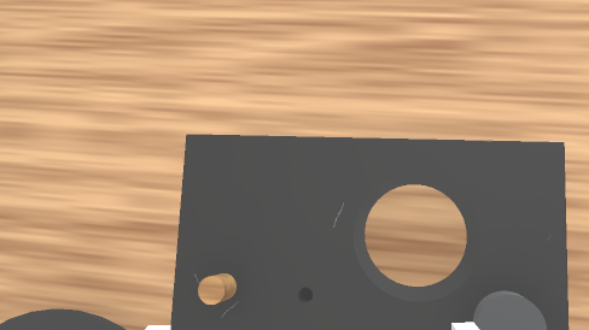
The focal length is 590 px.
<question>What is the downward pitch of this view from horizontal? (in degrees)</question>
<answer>77</answer>
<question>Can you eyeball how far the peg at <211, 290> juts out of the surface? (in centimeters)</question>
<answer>1.6</answer>
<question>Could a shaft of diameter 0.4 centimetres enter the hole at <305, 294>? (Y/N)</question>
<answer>Y.</answer>
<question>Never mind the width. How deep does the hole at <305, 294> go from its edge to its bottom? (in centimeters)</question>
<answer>0.7</answer>
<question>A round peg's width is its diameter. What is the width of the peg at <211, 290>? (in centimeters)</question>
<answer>1.1</answer>
